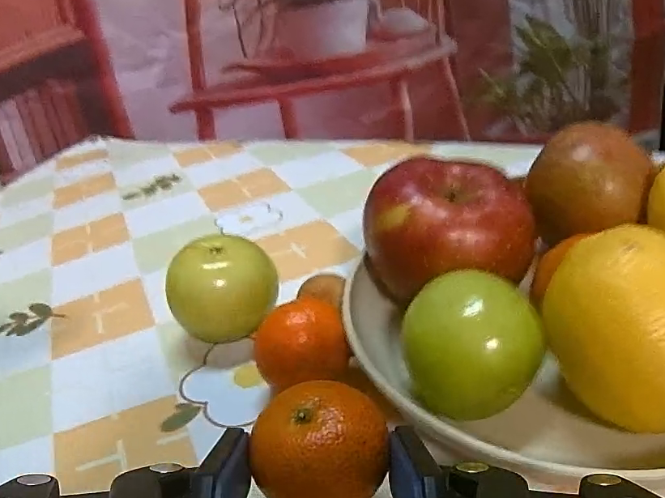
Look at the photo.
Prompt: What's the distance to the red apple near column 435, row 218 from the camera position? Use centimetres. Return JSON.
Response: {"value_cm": 22}

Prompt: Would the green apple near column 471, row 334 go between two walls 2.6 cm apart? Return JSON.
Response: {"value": false}

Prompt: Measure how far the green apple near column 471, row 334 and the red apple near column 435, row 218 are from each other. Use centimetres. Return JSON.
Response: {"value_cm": 6}

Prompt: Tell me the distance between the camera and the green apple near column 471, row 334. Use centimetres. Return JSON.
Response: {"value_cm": 19}

